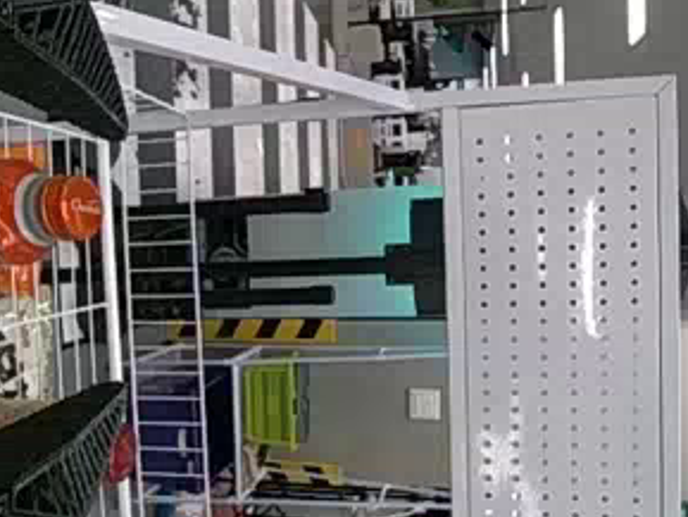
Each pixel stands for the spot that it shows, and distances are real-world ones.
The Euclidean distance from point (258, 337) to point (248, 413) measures 0.37 m.
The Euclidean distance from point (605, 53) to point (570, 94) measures 4.54 m.
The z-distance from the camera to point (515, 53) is 6.86 m.
